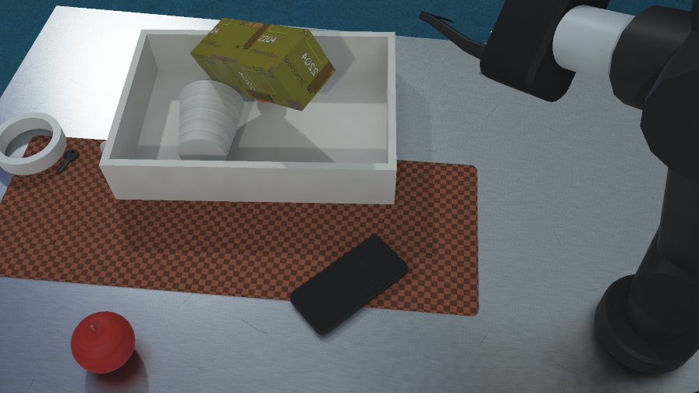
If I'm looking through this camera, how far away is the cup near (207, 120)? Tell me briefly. I'd say 908 millimetres.
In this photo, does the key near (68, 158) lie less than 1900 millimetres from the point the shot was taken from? yes
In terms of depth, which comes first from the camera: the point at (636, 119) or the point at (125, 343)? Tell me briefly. The point at (125, 343) is closer to the camera.
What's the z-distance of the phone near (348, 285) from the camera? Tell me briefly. 847 millimetres from the camera.
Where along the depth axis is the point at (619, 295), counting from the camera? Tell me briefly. 805 millimetres or so.
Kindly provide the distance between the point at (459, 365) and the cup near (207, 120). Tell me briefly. Best guess: 447 millimetres.
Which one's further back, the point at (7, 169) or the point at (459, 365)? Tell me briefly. It would be the point at (7, 169).
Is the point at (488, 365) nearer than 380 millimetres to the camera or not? no
